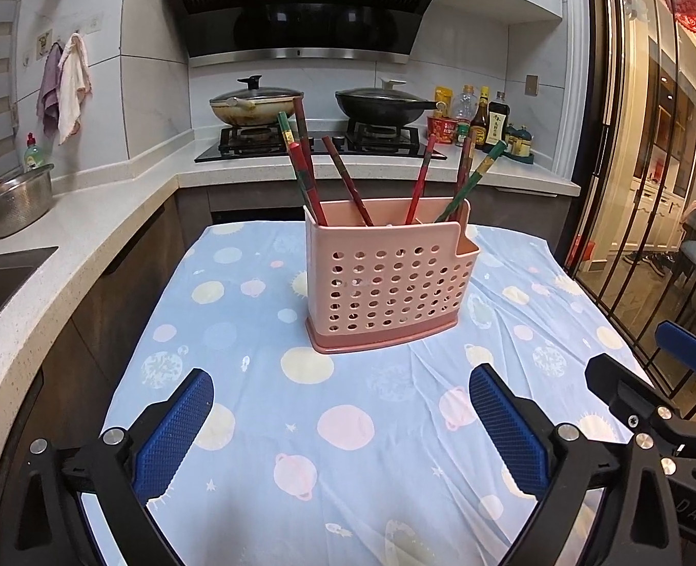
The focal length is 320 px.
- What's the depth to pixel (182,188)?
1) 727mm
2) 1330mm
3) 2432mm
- 1)
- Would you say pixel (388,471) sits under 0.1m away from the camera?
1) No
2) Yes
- 1)
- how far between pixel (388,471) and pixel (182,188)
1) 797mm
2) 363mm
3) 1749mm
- 1)
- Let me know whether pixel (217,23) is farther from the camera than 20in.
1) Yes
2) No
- 1)
